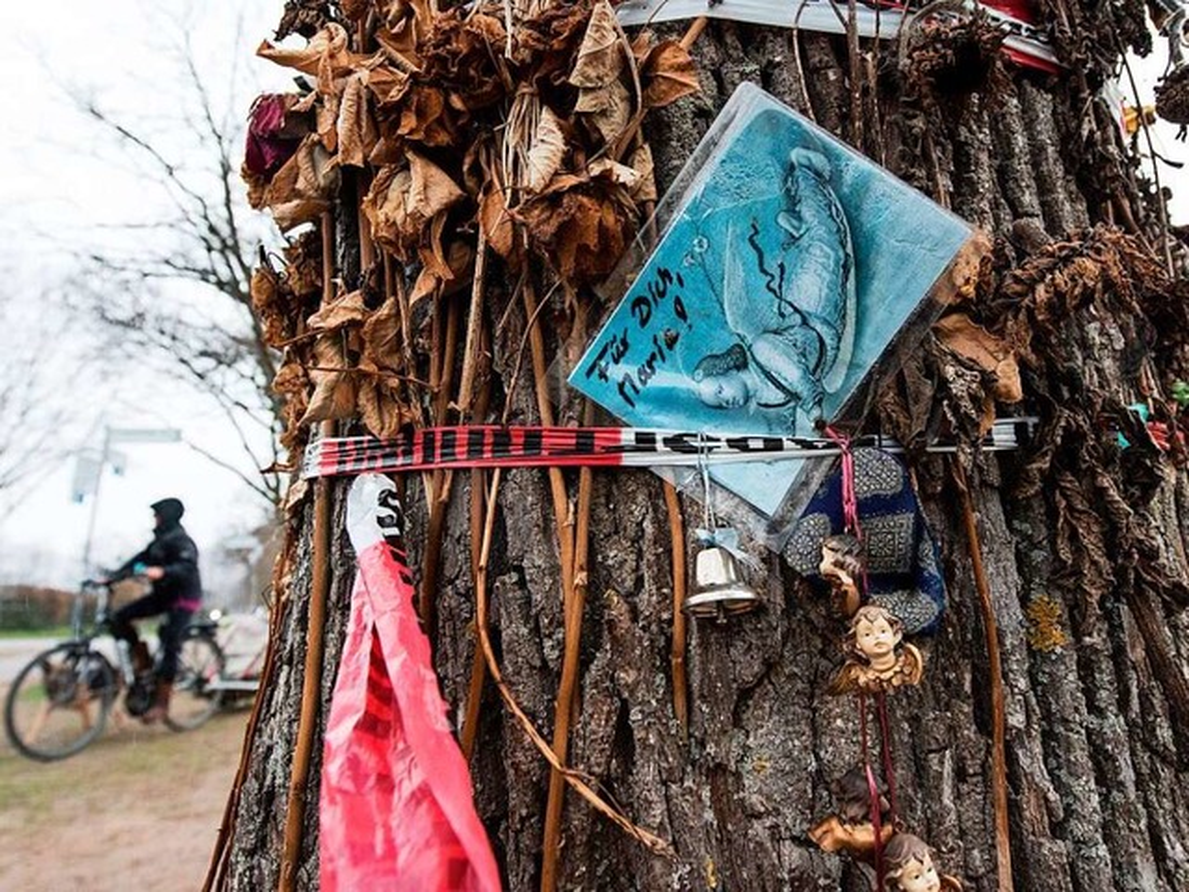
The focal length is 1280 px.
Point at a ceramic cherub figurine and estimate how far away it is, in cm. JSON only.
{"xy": [877, 655], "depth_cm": 58.9}
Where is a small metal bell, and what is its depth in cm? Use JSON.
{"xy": [718, 586], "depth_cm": 60.1}
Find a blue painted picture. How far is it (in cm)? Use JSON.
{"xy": [768, 288], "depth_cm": 66.1}
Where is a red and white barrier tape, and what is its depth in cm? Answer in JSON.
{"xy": [597, 446], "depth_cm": 64.3}
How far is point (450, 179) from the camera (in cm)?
65.6
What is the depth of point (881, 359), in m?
0.658
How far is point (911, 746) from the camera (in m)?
0.628
